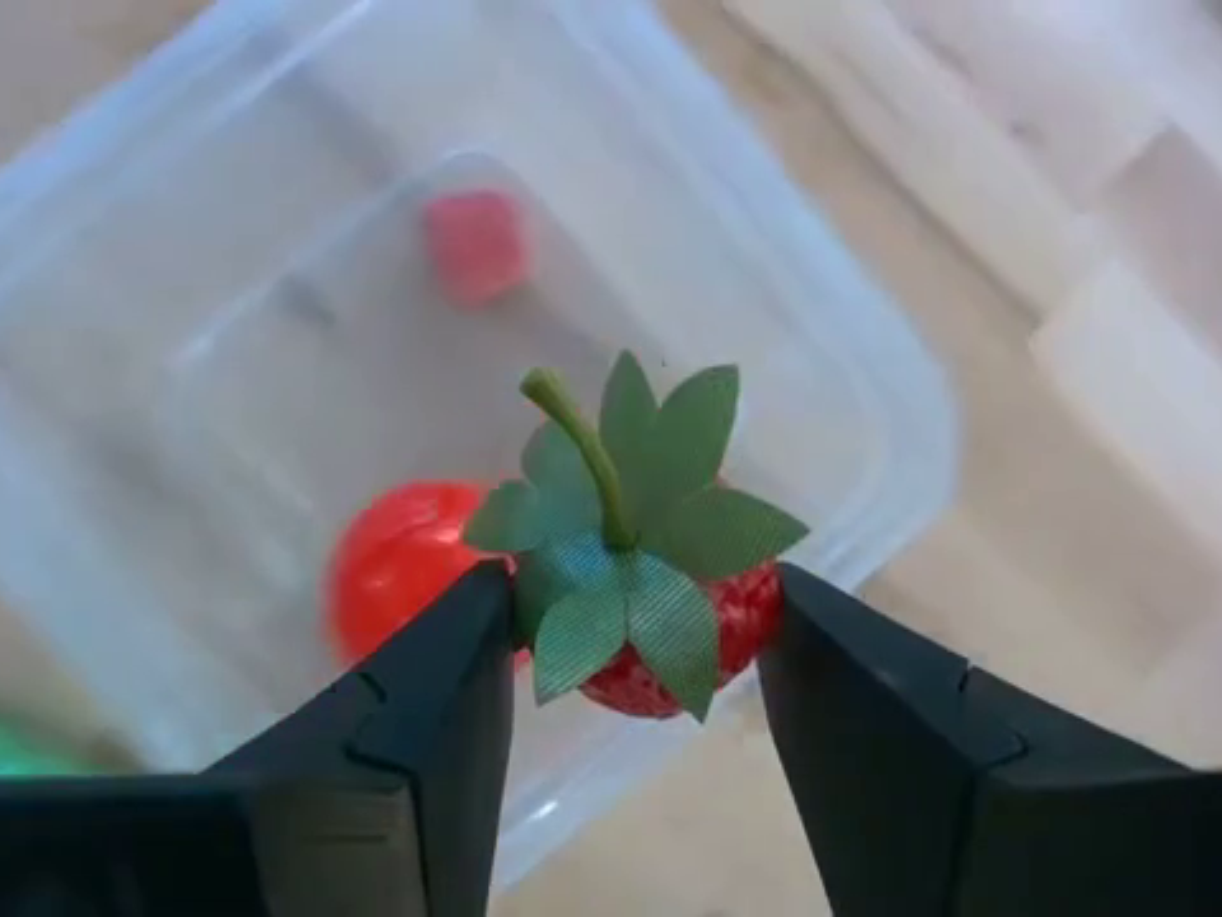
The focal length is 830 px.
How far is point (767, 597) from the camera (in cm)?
9.5
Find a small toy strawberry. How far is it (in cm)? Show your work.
Pixel: (645, 546)
Endpoints: (610, 707), (654, 402)
Size in the image = √((654 - 610)² + (707 - 402)²) = 308 px
Physical size ≈ 3.7 cm
Distance from the camera = focal length · physical size / size in the image = 830 · 3.7 / 308 = 10.0 cm
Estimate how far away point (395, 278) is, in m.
0.23
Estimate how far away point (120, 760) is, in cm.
22.3
